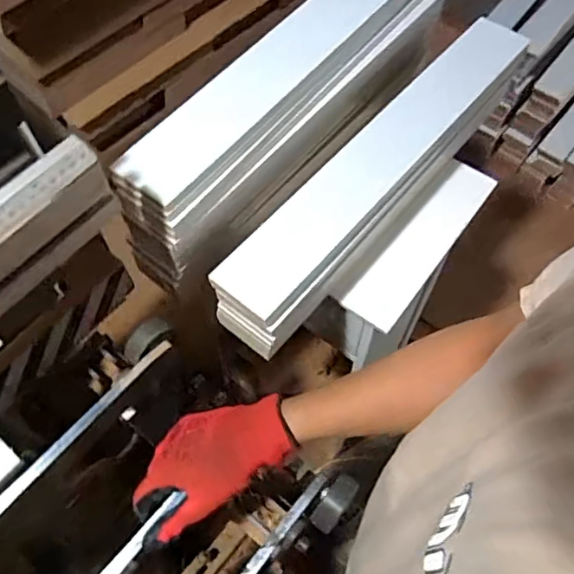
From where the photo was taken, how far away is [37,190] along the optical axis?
1.402 ft

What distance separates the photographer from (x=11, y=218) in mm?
417

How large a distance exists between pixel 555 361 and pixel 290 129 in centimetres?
45.1

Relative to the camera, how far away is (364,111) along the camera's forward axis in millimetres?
796

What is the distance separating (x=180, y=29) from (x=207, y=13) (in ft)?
0.34

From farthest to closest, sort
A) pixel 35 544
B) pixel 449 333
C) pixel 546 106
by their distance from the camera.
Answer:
1. pixel 546 106
2. pixel 35 544
3. pixel 449 333

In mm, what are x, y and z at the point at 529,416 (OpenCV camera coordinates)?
(106, 57, 246)

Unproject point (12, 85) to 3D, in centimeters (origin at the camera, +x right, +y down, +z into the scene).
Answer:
(-66.7, -49.1, 135.6)

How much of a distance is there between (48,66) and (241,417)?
1.23 metres

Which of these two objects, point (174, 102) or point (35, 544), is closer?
point (35, 544)

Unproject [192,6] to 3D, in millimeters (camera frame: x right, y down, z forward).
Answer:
(-272, -807, 1603)

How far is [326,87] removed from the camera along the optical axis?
0.67 metres

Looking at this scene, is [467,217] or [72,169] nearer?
[72,169]

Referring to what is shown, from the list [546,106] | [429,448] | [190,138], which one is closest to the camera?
[429,448]

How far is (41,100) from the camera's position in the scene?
1.45m

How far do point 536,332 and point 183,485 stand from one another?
1.135 feet

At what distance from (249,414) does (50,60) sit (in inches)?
48.13

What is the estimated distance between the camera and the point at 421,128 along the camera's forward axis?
2.373 ft

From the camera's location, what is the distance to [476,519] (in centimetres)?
23.8

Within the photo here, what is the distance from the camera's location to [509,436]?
256mm

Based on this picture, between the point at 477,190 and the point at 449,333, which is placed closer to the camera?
the point at 449,333

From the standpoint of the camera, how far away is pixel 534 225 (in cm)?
161.7

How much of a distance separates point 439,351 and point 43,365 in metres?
0.38
